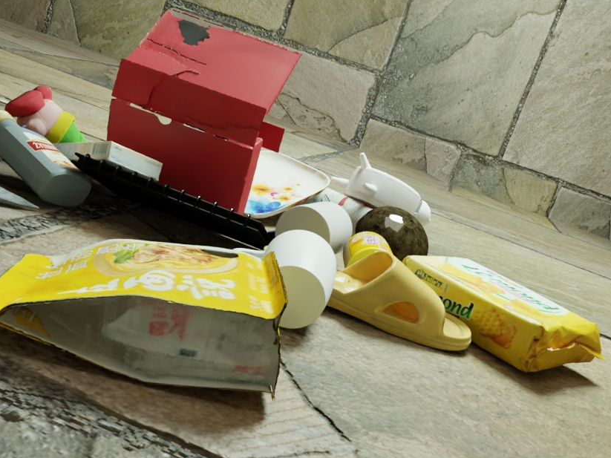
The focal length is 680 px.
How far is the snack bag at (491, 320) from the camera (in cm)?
87.4
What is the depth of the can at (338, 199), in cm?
115.2
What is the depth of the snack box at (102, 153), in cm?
88.0
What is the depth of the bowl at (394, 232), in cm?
104.3
